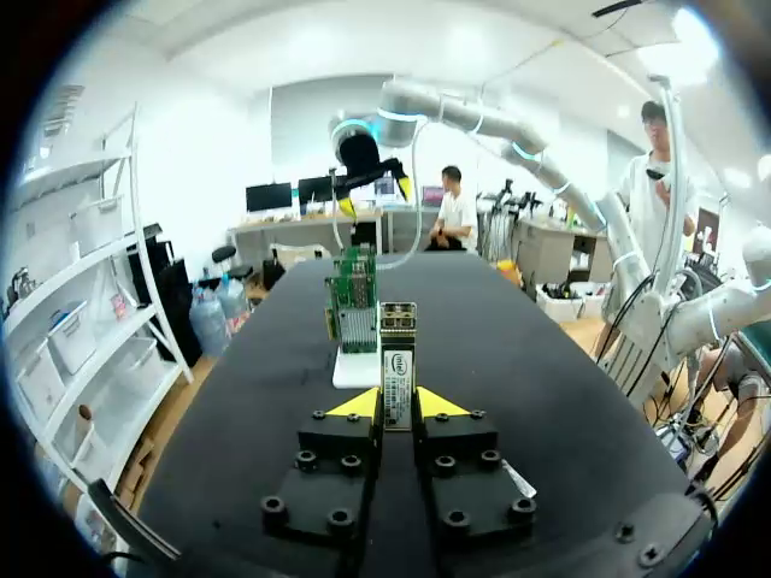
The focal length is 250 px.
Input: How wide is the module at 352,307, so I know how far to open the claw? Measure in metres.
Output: 0.062m
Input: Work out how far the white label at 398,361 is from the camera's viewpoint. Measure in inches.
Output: 4.4in
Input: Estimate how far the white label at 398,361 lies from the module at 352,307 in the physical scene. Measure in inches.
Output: 8.9in
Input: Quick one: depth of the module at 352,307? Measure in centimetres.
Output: 32.9cm
